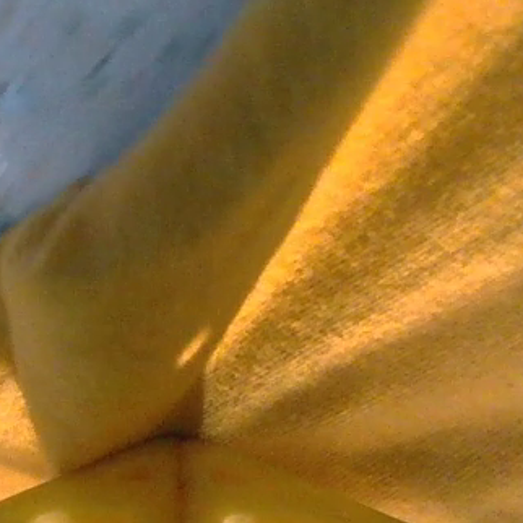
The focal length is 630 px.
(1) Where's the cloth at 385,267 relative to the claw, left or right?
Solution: Right.
